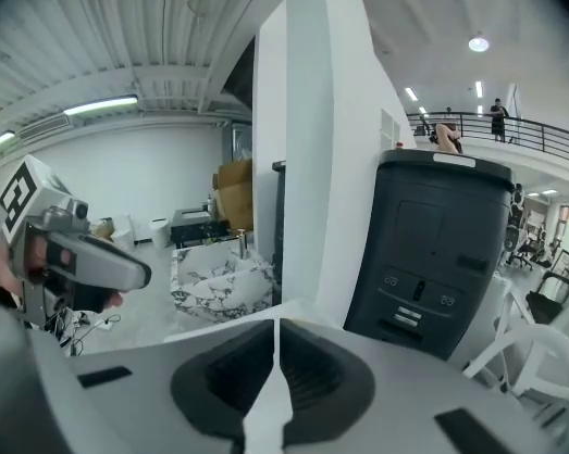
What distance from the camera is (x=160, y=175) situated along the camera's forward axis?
2.757 metres

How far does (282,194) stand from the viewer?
3.699ft

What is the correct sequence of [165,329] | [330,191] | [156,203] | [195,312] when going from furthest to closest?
[156,203] → [165,329] → [195,312] → [330,191]

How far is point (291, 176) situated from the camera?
542mm

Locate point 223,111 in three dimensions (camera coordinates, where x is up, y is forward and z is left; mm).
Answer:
(2284, 2760, 1155)

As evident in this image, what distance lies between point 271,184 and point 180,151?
278.2 cm

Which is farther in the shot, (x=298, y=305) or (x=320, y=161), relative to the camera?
(x=298, y=305)

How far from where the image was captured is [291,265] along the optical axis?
61.0cm

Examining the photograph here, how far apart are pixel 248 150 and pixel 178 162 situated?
1.935 meters

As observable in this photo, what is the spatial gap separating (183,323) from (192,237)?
34.44 inches

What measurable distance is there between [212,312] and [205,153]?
3442mm

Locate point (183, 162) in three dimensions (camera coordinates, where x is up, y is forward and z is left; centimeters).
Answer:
(136.1, 294.3, 204.8)

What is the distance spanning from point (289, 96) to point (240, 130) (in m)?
1.715

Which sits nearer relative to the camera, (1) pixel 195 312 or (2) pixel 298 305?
(2) pixel 298 305

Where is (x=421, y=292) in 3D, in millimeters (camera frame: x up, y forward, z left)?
(-232, 481, -511)

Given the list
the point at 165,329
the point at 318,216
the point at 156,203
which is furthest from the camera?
the point at 156,203

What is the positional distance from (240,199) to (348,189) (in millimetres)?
1170

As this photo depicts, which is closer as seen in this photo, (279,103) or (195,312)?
(195,312)

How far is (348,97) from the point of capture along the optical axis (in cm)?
37.8

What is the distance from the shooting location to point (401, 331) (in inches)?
20.79

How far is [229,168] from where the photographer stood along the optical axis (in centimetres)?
126.3

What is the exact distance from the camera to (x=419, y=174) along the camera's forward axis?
0.448 metres

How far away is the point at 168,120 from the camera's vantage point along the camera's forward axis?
2485mm
